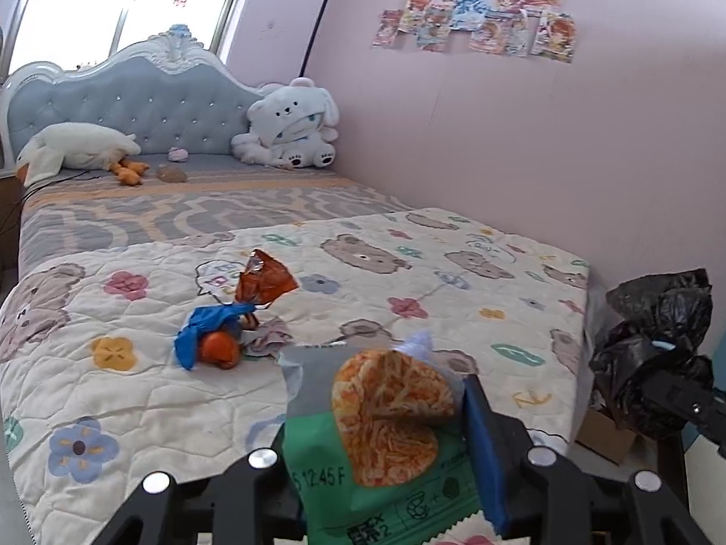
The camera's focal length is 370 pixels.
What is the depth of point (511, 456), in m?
0.082
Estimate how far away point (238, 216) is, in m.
1.017
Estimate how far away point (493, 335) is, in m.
0.705
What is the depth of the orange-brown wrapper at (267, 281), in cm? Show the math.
True size ≈ 6.9 cm
Opposite edges: (254, 305), (279, 261)
Size in the image = sqrt((279 - 254)^2 + (305 - 261)^2) = 51 px
Distance from the camera = focal length * true size / size in the image = 370 * 6.9 / 51 = 50.1 cm
